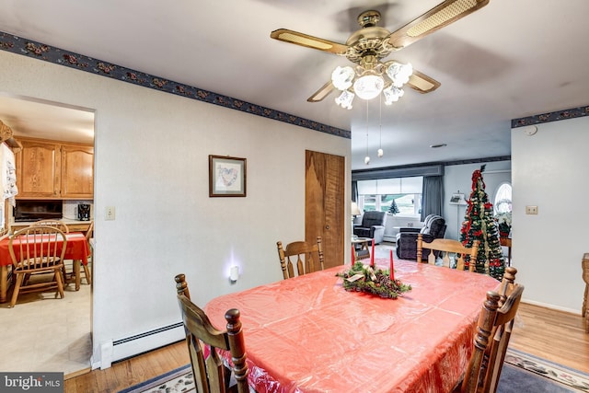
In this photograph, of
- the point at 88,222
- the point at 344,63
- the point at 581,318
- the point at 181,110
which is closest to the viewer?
the point at 344,63

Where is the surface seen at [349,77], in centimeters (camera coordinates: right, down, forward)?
(31, -67, 152)

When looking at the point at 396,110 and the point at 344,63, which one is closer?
the point at 344,63

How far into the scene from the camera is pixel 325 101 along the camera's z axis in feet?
9.61

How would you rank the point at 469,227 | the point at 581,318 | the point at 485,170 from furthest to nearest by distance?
the point at 485,170 > the point at 469,227 > the point at 581,318

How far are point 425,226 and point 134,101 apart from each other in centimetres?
607

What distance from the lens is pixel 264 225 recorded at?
10.2ft

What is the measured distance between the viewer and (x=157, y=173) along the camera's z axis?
2346mm

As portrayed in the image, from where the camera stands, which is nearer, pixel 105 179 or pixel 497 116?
pixel 105 179

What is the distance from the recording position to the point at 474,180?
4.04 meters

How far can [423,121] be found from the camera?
355 cm

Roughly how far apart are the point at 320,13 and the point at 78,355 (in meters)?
3.12

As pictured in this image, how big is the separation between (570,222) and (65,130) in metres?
6.87

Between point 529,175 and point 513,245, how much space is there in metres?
0.92

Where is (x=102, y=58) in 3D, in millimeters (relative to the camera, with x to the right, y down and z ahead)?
(-1455, -1047, 2035)

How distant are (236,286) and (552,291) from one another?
375 centimetres

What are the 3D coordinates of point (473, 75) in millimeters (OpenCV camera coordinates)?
(1501, -1019, 2250)

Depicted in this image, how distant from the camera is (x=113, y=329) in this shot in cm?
213

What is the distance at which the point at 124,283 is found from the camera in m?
2.18

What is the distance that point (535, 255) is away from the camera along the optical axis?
11.0 ft

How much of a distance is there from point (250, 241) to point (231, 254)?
0.26m

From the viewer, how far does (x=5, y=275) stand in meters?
3.24

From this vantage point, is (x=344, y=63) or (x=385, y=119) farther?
(x=385, y=119)
